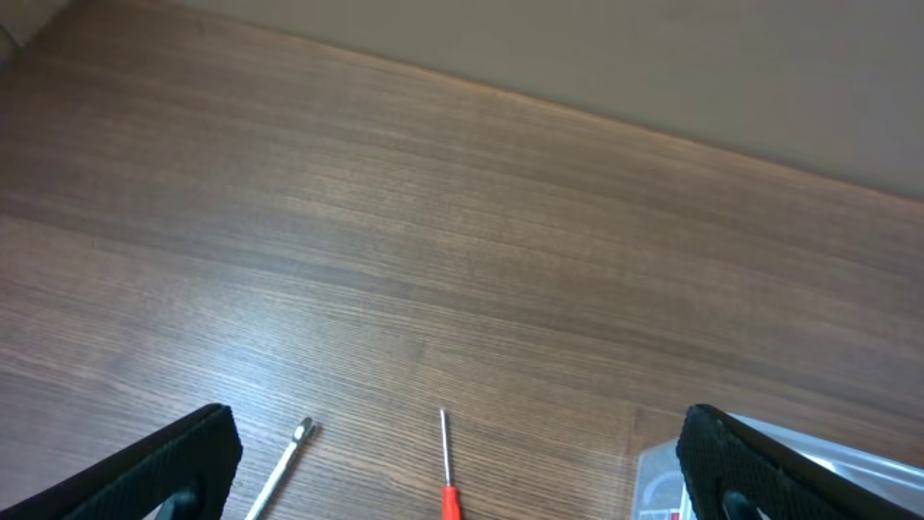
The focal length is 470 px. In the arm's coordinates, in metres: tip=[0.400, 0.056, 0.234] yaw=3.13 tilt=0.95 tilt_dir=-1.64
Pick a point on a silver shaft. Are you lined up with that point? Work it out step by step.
Silver shaft: pixel (306, 428)
Going straight down, the gripper lands at: (432, 484)
Error right in the image ~ -0.087 m
Error up in the image ~ 0.034 m
Image right, in the arm's axes = (cos(yaw), sin(yaw)) = (cos(3.13), sin(3.13)) = (-1.000, 0.012)
Image up, in the arm's axes = (-sin(yaw), cos(yaw)) = (-0.012, -1.000)
Move = error right * image right + error up * image up = -0.087 * (-1.000, 0.012) + 0.034 * (-0.012, -1.000) = (0.087, -0.035) m
New position = tip + move = (0.400, 0.056) + (0.087, -0.035) = (0.487, 0.021) m
Distance to move = sqrt(0.087**2 + (-0.035)**2) = 0.094 m
Lined up (within 0.02 m)? 0.094 >= 0.02, so no
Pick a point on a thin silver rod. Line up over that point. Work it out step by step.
Thin silver rod: pixel (441, 409)
Going straight down, the gripper lands at: (432, 484)
Error right in the image ~ 0.004 m
Error up in the image ~ 0.049 m
Image right, in the arm's axes = (cos(yaw), sin(yaw)) = (cos(3.13), sin(3.13)) = (-1.000, 0.012)
Image up, in the arm's axes = (-sin(yaw), cos(yaw)) = (-0.012, -1.000)
Move = error right * image right + error up * image up = 0.004 * (-1.000, 0.012) + 0.049 * (-0.012, -1.000) = (-0.005, -0.049) m
New position = tip + move = (0.400, 0.056) + (-0.005, -0.049) = (0.395, 0.007) m
Distance to move = sqrt((-0.005)**2 + (-0.049)**2) = 0.049 m
Already lined up (within 0.02 m)? 0.049 >= 0.02, so no
